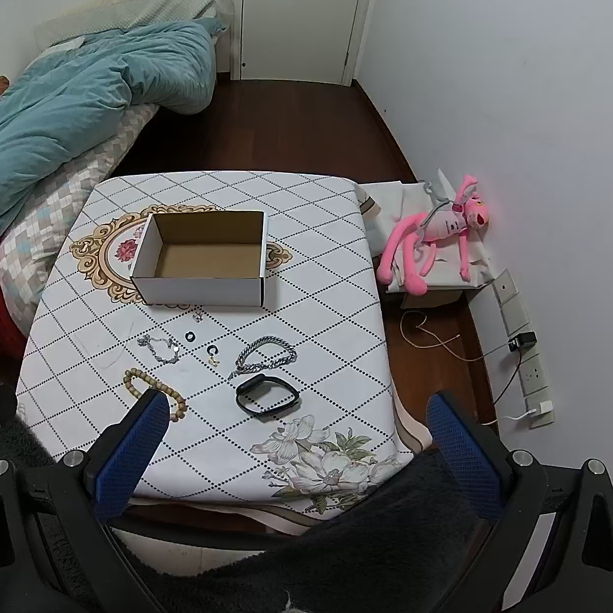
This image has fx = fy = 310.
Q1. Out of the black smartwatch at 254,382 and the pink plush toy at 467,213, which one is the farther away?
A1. The pink plush toy

